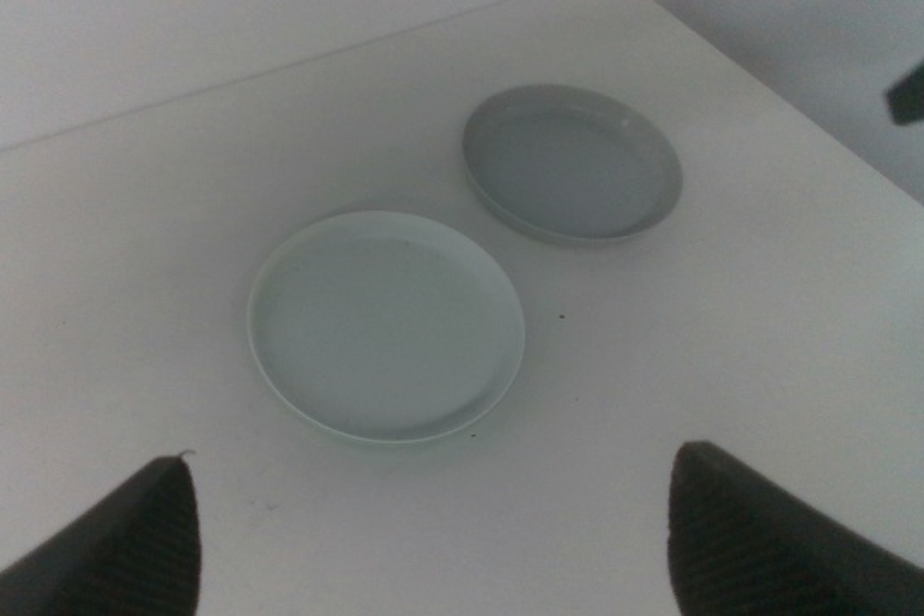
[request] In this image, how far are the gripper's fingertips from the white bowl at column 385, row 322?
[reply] 0.419 metres.
